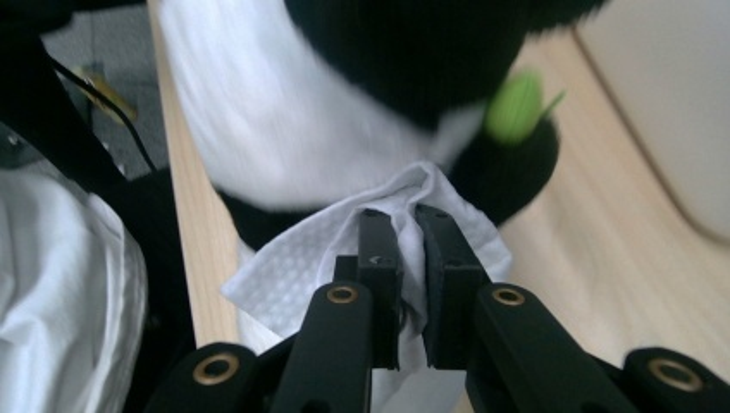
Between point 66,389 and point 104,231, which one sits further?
point 104,231

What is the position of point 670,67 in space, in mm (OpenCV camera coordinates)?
(185, -84, 223)

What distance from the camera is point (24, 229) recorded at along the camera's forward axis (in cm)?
31.5

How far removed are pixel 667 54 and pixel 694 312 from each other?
15.6 cm

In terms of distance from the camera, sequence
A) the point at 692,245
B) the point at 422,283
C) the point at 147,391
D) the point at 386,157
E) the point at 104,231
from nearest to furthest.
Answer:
the point at 422,283 < the point at 386,157 < the point at 692,245 < the point at 147,391 < the point at 104,231

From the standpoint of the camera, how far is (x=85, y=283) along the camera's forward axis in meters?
0.29

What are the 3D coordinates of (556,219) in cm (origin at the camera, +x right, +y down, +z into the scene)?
(13.1, 0.8, 25.2)

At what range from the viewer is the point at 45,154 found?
0.47 m

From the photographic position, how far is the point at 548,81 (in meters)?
0.30

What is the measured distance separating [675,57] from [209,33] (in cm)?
25.5

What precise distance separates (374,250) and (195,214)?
0.23 m

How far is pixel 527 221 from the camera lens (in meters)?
0.25

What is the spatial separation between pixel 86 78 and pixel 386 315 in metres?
1.27

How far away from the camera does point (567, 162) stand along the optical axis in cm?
26.8

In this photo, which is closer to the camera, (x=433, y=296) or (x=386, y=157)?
(x=433, y=296)

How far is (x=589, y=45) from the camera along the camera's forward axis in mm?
292

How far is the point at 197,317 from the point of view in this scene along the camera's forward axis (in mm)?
247

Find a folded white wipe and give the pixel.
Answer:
[345, 250]

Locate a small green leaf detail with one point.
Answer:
[515, 104]
